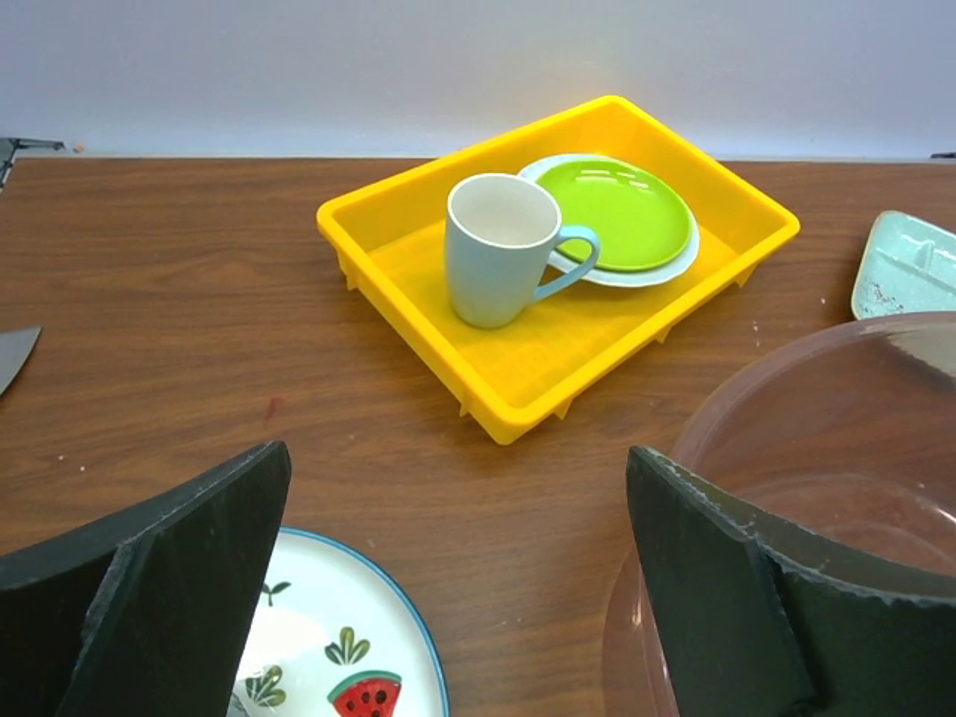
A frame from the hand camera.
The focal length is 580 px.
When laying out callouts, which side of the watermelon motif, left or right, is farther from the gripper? left
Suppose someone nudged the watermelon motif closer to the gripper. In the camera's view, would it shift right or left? right
